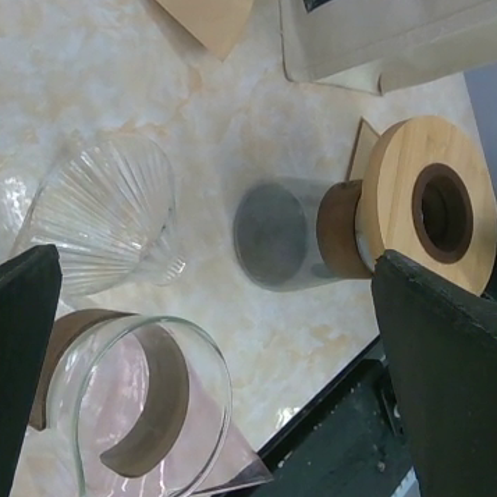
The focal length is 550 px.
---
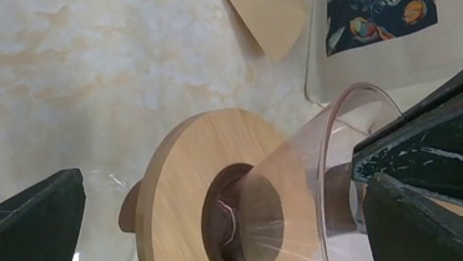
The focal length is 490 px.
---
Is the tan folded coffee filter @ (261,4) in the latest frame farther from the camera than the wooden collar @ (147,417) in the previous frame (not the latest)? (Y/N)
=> Y
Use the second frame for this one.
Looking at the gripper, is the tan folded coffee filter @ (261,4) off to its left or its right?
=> right
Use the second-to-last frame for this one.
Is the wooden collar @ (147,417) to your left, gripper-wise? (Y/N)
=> Y
